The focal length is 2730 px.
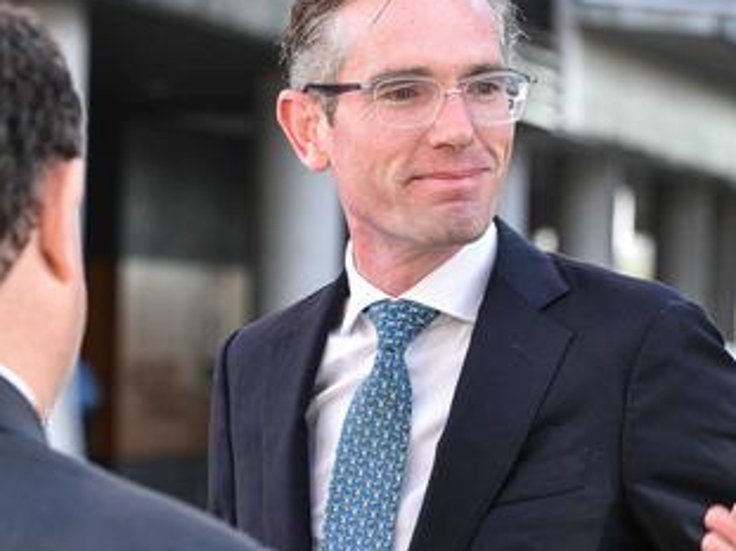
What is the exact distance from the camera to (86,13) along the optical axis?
1909 cm

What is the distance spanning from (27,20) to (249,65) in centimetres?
2087

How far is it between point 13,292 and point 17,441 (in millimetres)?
128

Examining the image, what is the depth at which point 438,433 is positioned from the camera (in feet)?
12.9

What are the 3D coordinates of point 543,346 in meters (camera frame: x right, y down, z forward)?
(0.25, 0.10, 3.91)

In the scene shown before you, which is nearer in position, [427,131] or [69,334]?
[69,334]

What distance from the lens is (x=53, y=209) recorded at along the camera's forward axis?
239 centimetres

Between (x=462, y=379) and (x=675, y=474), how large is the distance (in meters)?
0.34

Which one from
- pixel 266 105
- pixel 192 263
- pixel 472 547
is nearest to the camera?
pixel 472 547

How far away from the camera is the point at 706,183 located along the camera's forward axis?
120 ft

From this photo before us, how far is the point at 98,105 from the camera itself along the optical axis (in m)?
27.0

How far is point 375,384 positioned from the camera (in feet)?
13.0

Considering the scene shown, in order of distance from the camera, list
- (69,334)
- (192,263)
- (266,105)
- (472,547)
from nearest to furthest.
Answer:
(69,334), (472,547), (266,105), (192,263)

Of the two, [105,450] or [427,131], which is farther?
[105,450]

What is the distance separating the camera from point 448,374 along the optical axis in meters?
4.01

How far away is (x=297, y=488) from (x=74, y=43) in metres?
14.0

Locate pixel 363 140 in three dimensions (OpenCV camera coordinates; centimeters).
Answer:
(-1, -20, 412)

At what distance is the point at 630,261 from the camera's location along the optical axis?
44.1 meters

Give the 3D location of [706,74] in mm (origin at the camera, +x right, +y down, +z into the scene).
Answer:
(4065, -2418, 32685)

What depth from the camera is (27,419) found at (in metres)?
2.38

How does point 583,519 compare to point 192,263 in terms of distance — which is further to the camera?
point 192,263

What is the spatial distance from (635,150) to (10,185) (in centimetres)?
2811

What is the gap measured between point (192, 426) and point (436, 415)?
1014 inches
